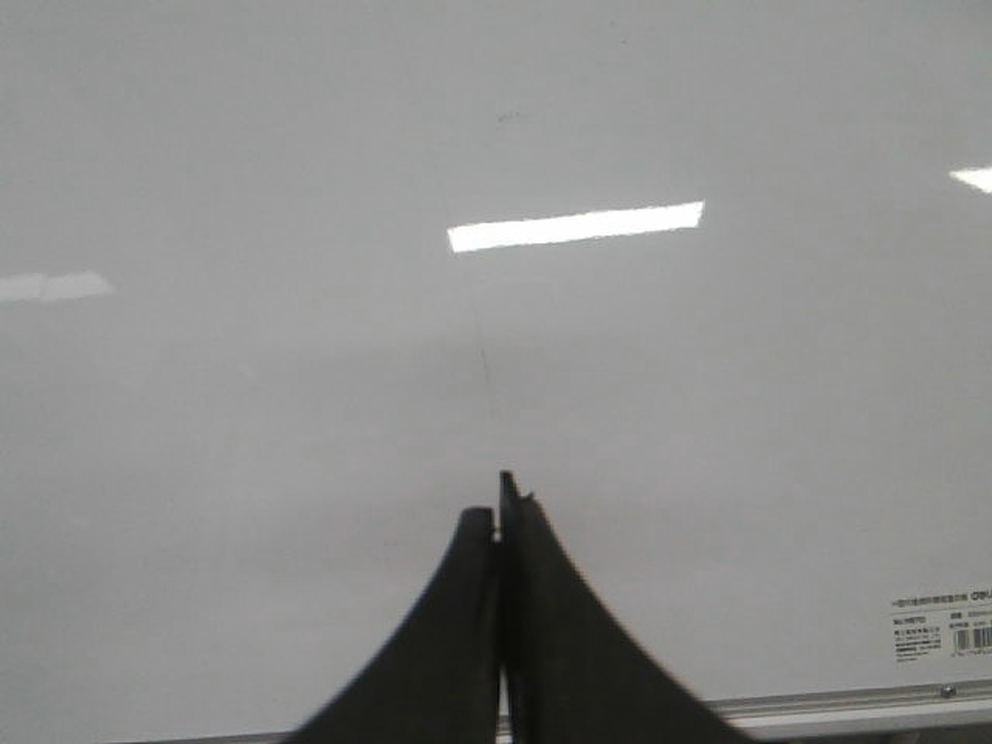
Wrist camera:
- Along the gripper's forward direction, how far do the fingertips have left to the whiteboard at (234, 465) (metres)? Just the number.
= 0.185
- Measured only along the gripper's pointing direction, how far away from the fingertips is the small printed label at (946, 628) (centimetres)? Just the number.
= 15.5
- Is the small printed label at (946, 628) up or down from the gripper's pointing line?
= down
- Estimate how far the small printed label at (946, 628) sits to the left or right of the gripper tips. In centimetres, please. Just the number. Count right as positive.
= 17.9
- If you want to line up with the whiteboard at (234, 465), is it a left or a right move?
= left
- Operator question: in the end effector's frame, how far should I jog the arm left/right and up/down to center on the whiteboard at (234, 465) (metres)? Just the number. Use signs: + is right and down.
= (-0.111, 0.085)
